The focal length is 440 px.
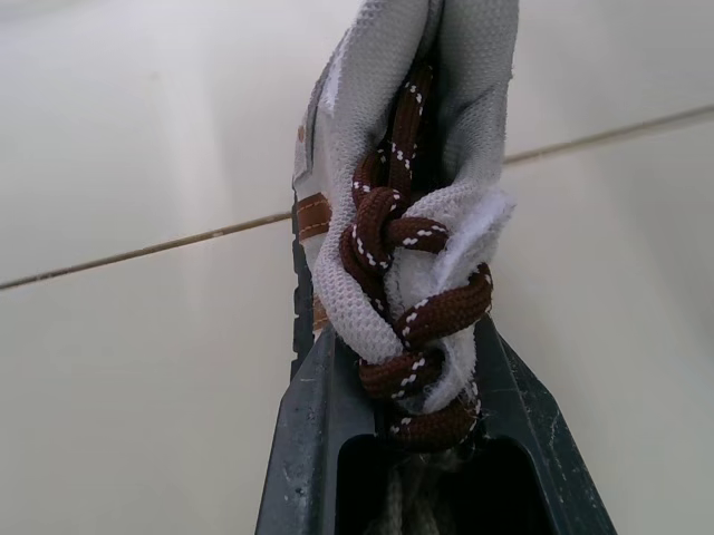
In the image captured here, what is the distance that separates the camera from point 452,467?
0.206ft

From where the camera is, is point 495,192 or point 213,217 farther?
point 213,217

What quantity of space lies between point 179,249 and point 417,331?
10.5 cm

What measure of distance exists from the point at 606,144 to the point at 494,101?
0.094 meters

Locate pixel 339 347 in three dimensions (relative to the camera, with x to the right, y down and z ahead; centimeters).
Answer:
(-0.3, 1.3, 7.1)

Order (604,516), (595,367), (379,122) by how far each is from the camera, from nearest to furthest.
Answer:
(604,516)
(379,122)
(595,367)

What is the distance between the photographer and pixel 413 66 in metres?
0.077

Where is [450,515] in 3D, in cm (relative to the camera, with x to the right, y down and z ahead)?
(1.3, 3.7, 6.5)

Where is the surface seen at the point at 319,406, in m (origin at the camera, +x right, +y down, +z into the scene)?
(-0.006, 0.021, 0.064)

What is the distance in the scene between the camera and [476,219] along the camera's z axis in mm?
65

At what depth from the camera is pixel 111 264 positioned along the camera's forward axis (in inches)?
5.51

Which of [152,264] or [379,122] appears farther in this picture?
[152,264]

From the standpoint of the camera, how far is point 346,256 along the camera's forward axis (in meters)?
0.068

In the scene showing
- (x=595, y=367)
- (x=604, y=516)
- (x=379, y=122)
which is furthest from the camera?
(x=595, y=367)

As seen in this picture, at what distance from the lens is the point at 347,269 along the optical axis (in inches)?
2.68

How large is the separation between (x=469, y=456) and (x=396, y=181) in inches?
1.72

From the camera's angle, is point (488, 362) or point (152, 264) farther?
point (152, 264)

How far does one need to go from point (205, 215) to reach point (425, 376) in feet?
0.359

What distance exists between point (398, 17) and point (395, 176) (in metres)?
0.025

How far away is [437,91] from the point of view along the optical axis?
7.9 cm

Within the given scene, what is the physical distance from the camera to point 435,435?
0.059 m

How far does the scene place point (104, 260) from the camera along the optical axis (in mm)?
141
